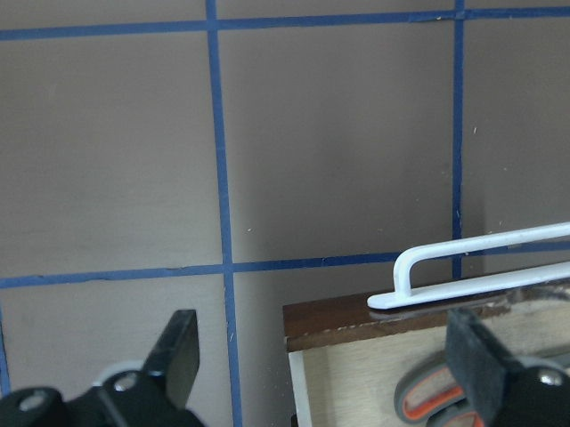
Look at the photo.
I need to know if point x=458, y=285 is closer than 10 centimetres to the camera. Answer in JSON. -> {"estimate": false}
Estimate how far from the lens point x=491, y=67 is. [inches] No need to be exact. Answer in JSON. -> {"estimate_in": 16}
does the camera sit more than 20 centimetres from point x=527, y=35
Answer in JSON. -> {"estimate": true}
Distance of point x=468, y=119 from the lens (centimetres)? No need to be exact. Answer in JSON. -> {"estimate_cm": 42}
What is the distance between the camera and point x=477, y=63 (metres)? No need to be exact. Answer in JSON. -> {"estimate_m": 0.42}
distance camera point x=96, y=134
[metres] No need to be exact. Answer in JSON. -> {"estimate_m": 0.41}
